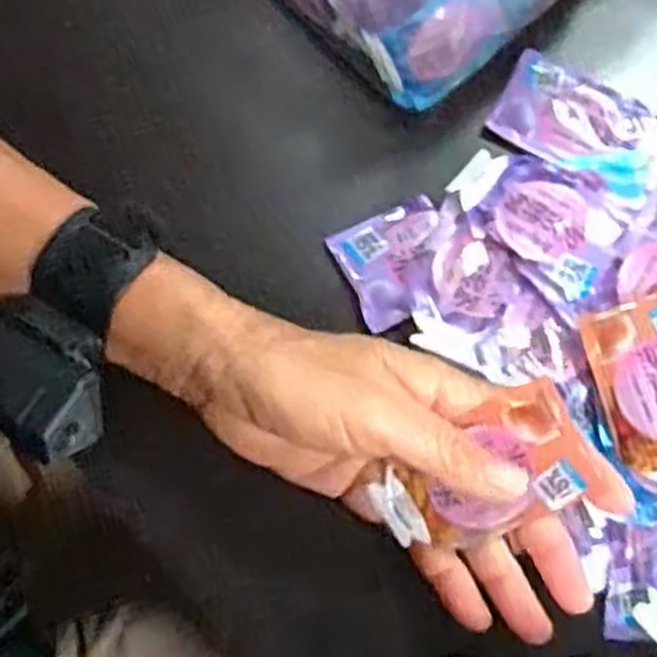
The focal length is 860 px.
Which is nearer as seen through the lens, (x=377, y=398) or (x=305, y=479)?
(x=377, y=398)

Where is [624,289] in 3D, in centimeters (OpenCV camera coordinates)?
(12.1, -1.6, 35.7)

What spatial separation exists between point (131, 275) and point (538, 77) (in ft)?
0.681

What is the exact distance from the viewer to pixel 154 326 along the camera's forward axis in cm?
31.3

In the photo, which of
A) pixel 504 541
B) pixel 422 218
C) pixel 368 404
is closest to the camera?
pixel 368 404

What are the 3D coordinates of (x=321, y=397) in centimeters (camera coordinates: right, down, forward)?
(-0.2, 2.4, 29.8)

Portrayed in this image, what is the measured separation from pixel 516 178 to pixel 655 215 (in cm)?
5.9

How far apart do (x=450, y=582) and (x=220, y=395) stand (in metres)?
0.110

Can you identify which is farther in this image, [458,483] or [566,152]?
[566,152]

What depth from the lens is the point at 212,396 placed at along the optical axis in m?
0.317

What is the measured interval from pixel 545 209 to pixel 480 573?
15.2cm

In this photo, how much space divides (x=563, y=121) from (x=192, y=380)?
0.206 metres

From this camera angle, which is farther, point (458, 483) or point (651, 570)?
point (651, 570)

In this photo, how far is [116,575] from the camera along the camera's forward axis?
456mm

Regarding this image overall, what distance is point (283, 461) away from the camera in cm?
33.0

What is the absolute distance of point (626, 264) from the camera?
0.360 m

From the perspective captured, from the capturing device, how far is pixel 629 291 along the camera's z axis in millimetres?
357

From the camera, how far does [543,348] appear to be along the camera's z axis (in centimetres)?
35.6

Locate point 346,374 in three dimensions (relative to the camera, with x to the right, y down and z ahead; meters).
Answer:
(0.006, 0.016, 0.301)

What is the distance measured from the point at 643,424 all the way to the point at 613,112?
0.144 metres

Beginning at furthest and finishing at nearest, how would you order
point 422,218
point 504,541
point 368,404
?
point 422,218, point 504,541, point 368,404

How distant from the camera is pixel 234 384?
1.008ft

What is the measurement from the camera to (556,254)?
0.363 m
